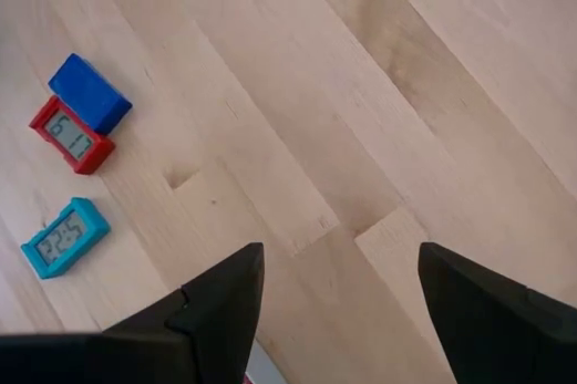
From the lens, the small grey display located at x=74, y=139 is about 0.292 m away.
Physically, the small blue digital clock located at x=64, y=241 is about 0.066 m in length.
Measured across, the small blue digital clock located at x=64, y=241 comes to 0.036 m.
